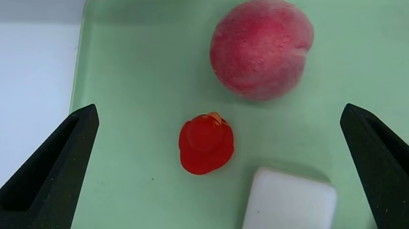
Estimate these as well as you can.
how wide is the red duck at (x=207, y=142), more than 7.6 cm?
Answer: No
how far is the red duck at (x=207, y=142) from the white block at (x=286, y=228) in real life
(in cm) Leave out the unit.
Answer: 8.5
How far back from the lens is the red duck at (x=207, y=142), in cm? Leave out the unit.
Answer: 24.1
